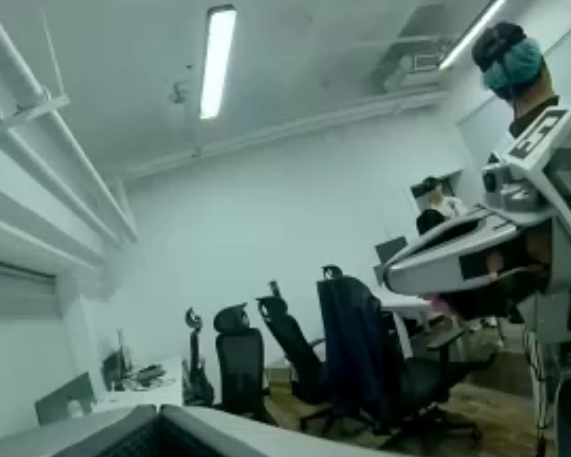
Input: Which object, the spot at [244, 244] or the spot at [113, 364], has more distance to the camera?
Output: The spot at [244, 244].
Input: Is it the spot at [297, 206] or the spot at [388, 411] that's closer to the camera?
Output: The spot at [388, 411].
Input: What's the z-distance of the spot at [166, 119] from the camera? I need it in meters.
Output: ~3.49 metres.
